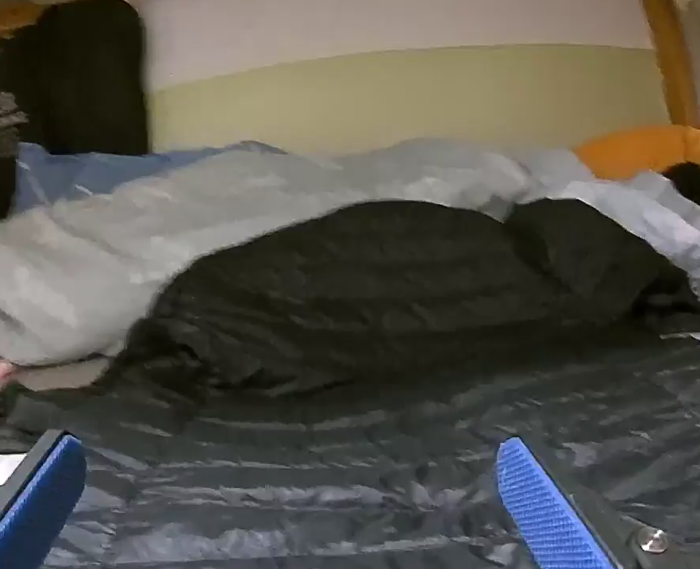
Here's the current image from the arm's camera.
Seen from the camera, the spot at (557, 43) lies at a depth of 113 cm.
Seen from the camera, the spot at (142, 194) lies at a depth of 78 cm.
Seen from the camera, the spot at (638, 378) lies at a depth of 34 cm.
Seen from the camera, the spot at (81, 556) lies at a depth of 19 cm.
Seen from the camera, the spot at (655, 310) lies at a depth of 50 cm.
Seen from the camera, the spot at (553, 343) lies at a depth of 47 cm.
